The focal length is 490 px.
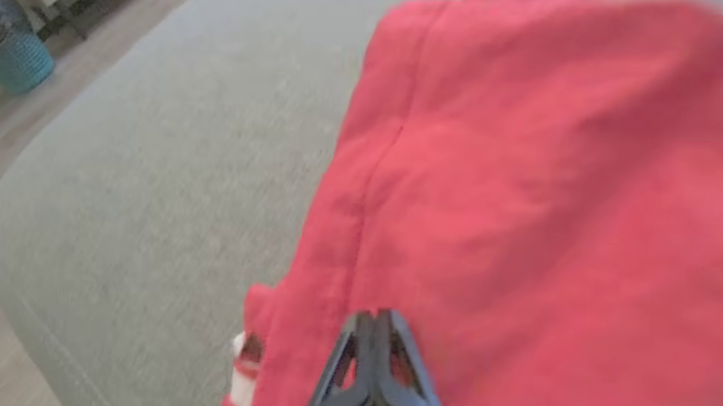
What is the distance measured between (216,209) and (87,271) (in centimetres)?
7.6

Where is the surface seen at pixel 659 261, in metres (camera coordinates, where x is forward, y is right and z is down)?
(0.096, 0.059, 0.012)

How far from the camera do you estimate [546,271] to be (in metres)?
0.102

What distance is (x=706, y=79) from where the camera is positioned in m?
0.106

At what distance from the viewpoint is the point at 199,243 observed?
0.200m

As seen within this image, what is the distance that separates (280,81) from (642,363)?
203mm

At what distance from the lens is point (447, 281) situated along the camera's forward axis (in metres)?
0.104

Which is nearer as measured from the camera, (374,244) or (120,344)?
(374,244)

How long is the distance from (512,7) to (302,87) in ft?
0.400

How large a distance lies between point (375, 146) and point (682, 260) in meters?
0.076

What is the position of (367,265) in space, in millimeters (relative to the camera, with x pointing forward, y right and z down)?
(116, 1, 15)

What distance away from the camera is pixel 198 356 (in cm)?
17.0

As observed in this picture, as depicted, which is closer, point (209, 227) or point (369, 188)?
point (369, 188)

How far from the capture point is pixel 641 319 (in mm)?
94

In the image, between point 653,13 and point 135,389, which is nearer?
point 653,13

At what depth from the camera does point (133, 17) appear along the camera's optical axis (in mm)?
1818

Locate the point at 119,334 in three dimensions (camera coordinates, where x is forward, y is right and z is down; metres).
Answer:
(0.195, -0.098, 0.054)

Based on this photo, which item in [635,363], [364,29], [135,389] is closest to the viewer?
[635,363]

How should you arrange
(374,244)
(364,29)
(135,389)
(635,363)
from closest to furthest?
(635,363) < (374,244) < (135,389) < (364,29)

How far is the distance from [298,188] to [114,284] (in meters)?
0.096

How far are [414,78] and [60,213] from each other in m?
0.227

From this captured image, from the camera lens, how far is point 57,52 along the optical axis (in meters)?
1.892

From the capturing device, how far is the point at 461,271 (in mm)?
104
